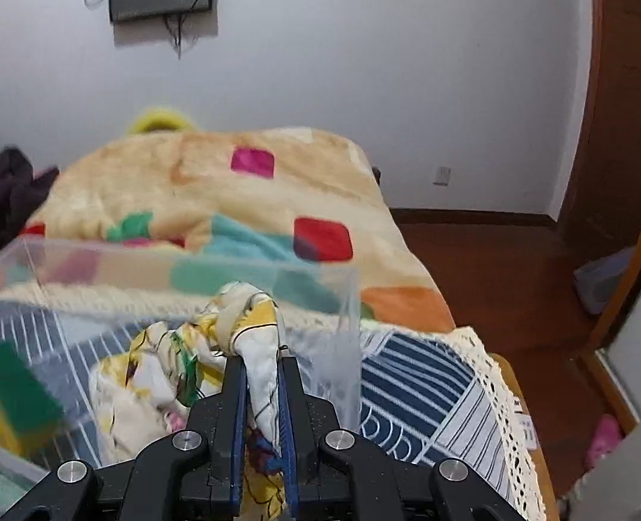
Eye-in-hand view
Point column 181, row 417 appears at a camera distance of 0.4 feet.
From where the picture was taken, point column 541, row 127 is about 5.4 feet away.
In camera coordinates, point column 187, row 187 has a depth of 1.9 feet.
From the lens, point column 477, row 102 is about 5.0 feet away.
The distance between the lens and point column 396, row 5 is 4.0 feet.
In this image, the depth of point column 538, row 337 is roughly 4.0 feet.
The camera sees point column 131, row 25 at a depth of 3.5 feet.
